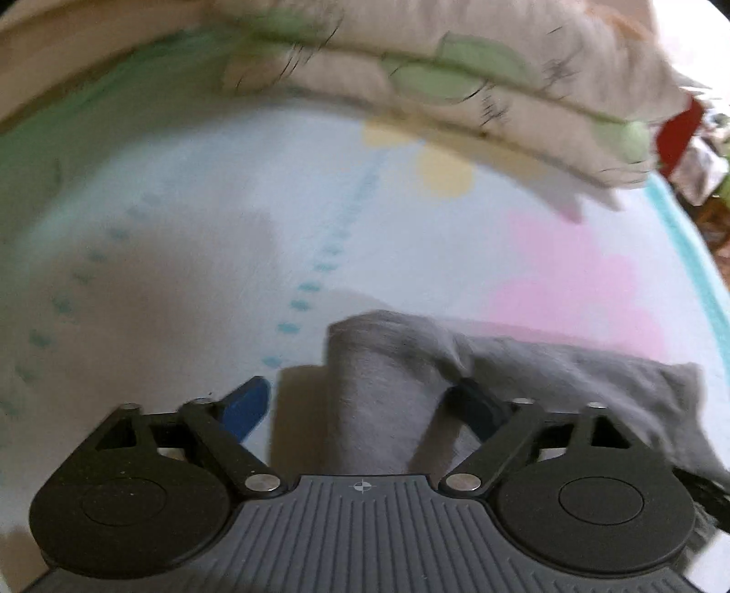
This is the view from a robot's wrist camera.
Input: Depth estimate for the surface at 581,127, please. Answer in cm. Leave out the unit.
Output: 32.4
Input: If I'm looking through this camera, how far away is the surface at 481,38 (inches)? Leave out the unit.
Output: 10.5
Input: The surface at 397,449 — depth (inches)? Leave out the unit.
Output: 5.4
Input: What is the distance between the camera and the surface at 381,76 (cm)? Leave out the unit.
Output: 34.0
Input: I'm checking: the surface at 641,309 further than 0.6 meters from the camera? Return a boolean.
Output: False
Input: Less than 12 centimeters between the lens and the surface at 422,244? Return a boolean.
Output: False
